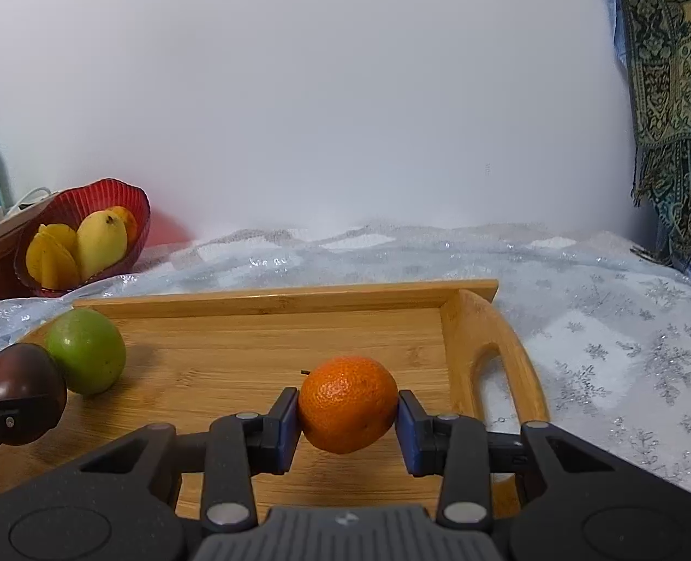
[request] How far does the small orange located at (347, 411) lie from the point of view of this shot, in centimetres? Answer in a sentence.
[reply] Measured from the camera, the small orange located at (347, 411) is 12.1 cm away.
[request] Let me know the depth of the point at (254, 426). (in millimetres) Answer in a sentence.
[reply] The z-distance from the camera to the point at (254, 426) is 100 mm.
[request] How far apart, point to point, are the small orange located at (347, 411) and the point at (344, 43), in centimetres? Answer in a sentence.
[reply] From the small orange located at (347, 411) to the point at (344, 43) it is 50.6 cm.
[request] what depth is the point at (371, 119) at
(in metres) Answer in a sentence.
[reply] In camera coordinates, the point at (371, 119) has a depth of 0.523 m.
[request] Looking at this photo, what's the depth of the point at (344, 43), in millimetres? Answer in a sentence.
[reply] The distance from the camera to the point at (344, 43) is 479 mm.
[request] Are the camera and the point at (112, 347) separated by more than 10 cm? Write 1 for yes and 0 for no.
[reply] 1
